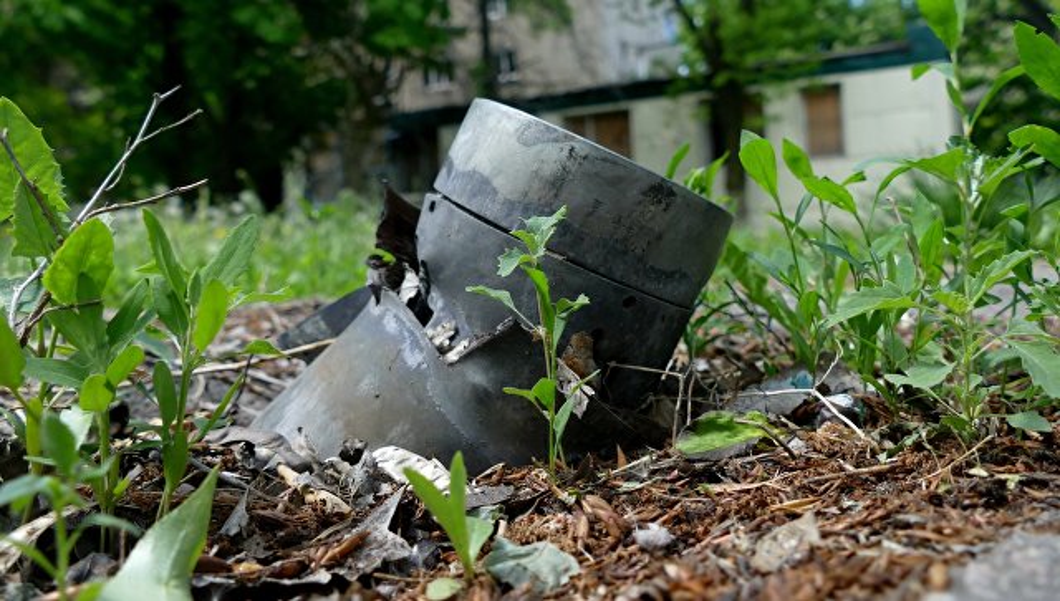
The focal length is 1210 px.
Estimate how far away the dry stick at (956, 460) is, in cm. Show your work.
Endpoints: (927, 479), (994, 435)
True size ~ 2.8 cm
Apparent size = sqrt((994 - 927)**2 + (479 - 435)**2) = 80 px
Depth = focal length * true size / apparent size = 1210 * 2.8 / 80 = 42.4 cm
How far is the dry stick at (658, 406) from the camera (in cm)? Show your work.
Endpoints: (653, 368), (653, 445)
True size ~ 3.1 cm
Apparent size = 445 - 368 = 77 px
Depth = focal length * true size / apparent size = 1210 * 3.1 / 77 = 48.7 cm
